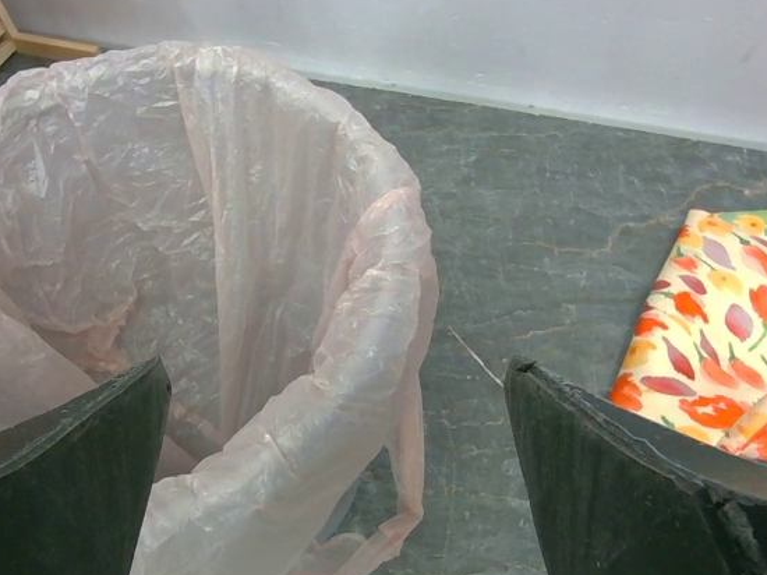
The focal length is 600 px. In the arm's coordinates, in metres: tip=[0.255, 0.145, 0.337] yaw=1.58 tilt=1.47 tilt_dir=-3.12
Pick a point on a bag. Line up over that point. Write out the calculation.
Bag: at (158, 205)
Going straight down, the gripper lands at: (369, 550)
Error right in the image ≈ -0.120 m
Error up in the image ≈ 0.184 m
Image right, in the arm's axes = (cos(yaw), sin(yaw)) = (cos(1.58), sin(1.58)) = (-0.009, 1.000)
Image up, in the arm's axes = (-sin(yaw), cos(yaw)) = (-1.000, -0.009)
Move = error right · image right + error up · image up = -0.120 · (-0.009, 1.000) + 0.184 · (-1.000, -0.009) = (-0.183, -0.122) m
Goal = tip + move = (0.255, 0.145) + (-0.183, -0.122) = (0.072, 0.023) m
Distance to move = √((-0.183)² + (-0.122)²) = 0.220 m
Lined up before moving (within 0.02 m)? 0.220 ≥ 0.02, so no
